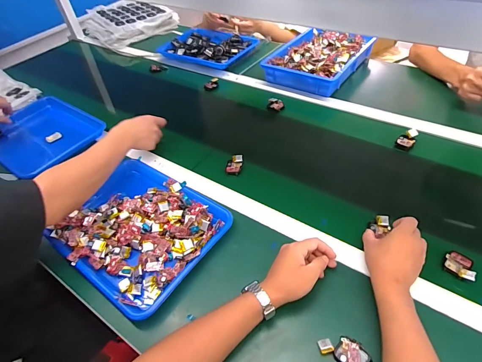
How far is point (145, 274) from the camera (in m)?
0.593
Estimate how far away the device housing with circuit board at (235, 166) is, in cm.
72.9
